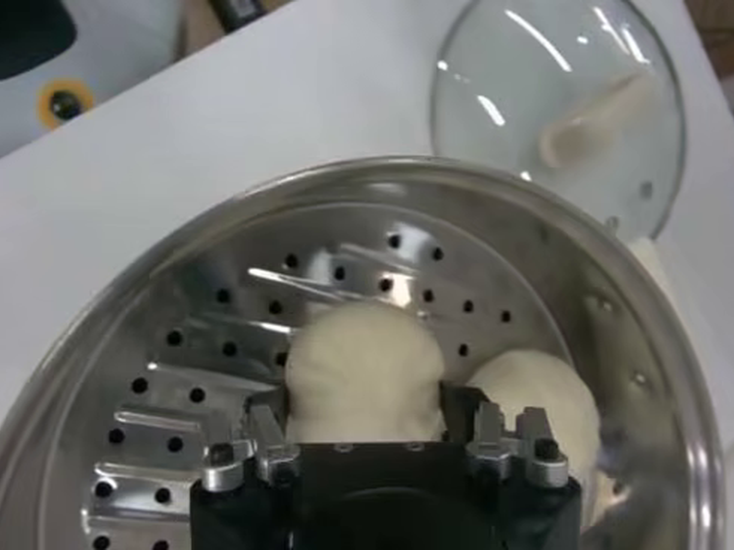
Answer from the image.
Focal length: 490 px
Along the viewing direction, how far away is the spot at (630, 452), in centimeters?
About 26.2 centimeters from the camera.
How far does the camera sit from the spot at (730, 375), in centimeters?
That's 54.4 centimeters.
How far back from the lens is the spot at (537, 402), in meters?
Approximately 0.244 meters.
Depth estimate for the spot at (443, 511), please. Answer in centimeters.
I'd estimate 13.3 centimeters.
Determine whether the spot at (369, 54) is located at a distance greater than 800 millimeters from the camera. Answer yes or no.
No
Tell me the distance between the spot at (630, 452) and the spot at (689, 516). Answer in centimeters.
Around 3.7 centimeters, point to point.
